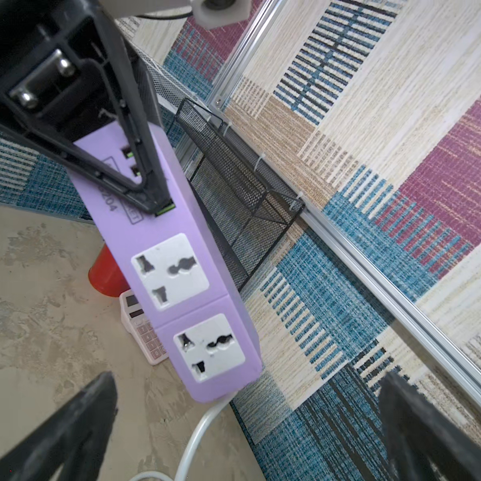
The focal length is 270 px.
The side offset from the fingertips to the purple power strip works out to 3.5 cm left.
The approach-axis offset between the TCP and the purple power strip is 5.9 cm.
